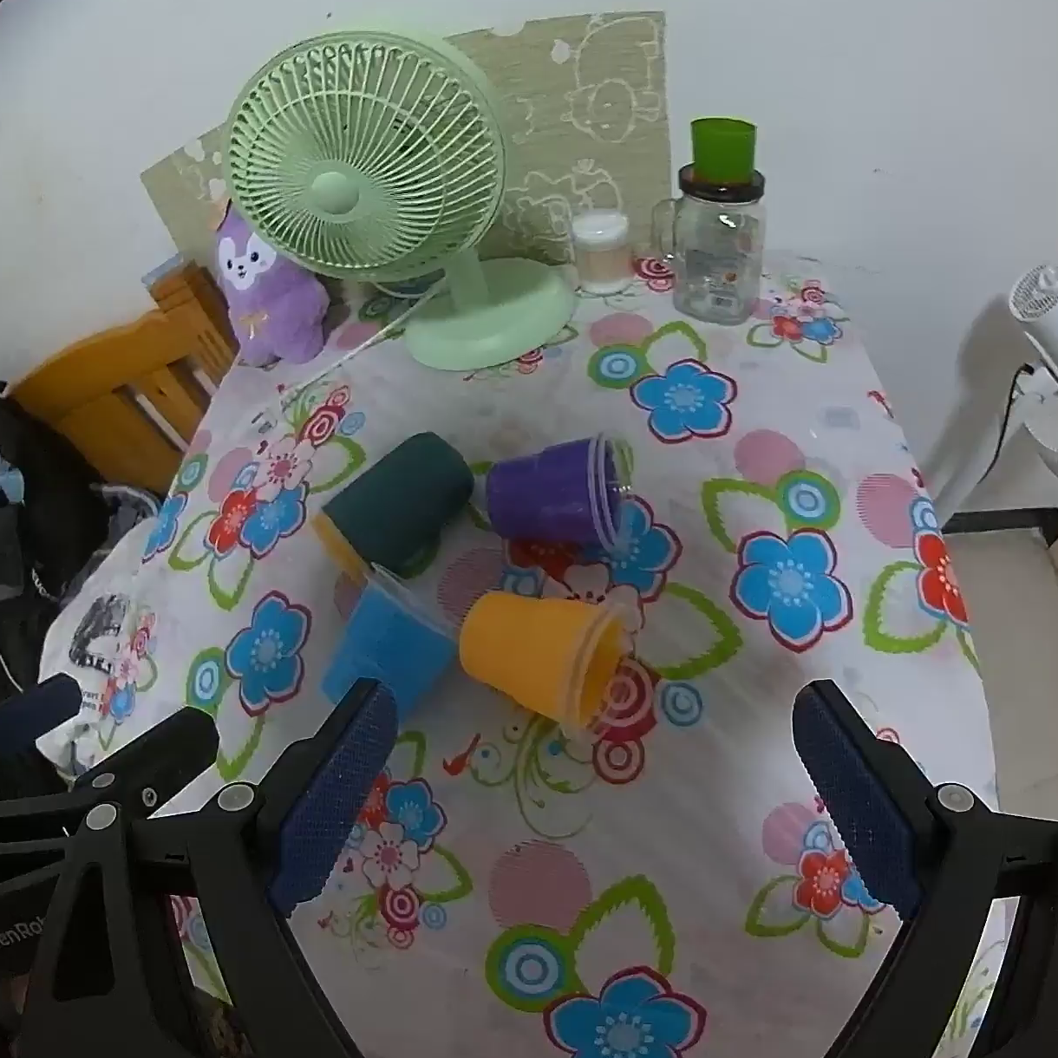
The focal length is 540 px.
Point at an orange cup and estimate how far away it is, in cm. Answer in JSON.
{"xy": [552, 656], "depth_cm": 25.1}
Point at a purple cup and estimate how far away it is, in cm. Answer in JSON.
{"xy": [562, 492], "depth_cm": 30.8}
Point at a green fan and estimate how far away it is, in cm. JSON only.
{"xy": [364, 155], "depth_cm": 24.1}
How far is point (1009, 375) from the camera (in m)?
0.643
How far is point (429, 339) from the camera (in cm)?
47.1
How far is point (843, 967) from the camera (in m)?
0.201
